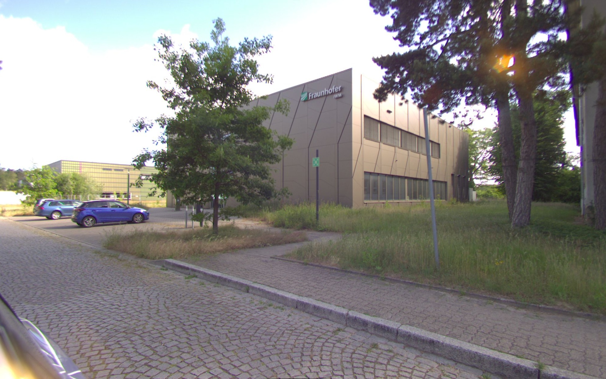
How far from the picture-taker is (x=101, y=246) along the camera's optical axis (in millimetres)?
10824

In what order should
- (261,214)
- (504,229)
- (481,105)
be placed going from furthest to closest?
1. (261,214)
2. (504,229)
3. (481,105)

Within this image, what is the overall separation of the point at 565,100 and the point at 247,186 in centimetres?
878

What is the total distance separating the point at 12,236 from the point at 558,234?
65.5ft

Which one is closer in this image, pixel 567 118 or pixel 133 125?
pixel 133 125

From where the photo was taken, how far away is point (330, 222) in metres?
14.4

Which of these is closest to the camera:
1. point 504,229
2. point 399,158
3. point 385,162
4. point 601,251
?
point 601,251

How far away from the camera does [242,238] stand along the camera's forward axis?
10.1 m

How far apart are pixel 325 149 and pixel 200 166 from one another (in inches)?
577

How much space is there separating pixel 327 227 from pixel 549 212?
18.1m

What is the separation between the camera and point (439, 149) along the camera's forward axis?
35.0m

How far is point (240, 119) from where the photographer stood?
10.1m

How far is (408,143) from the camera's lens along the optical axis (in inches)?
1140

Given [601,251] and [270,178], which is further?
[270,178]

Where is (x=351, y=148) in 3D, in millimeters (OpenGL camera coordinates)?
(3660, 2637, -21526)

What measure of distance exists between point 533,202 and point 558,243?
11.8 feet

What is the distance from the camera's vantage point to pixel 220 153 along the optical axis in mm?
8194

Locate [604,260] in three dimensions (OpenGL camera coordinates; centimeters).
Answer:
(544, -124, -560)

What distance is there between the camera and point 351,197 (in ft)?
70.2

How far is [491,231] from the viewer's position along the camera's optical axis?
1030 cm

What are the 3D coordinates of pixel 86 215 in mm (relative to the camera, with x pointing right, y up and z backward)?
(-11735, -1479, -17400)

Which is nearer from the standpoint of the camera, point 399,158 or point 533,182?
point 533,182

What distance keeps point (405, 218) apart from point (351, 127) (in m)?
7.96
